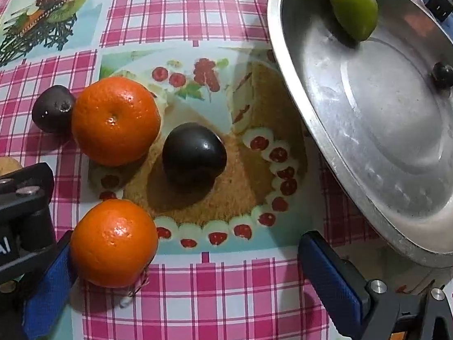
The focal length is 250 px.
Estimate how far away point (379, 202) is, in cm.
11.3
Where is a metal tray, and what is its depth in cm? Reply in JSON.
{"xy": [396, 141], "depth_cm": 12.4}
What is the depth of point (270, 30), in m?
0.106
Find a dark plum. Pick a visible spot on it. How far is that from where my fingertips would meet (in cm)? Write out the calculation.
Where the fingertips would meet: at (192, 230), depth ≈ 12.9 cm
Dark plum: at (193, 153), depth ≈ 10.2 cm
Ahead = object depth - fingertip depth = 10.2 - 12.9 = -2.7 cm
Right of the fingertips ≈ 0.0 cm
Down from the fingertips ≈ -4.0 cm
Straight-line distance = sqrt(ahead^2 + right^2 + down^2) = sqrt((-2.7)^2 + 0.0^2 + (-4.0)^2) = 4.8 cm
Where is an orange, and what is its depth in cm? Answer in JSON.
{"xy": [114, 243], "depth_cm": 8.1}
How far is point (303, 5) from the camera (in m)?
0.134
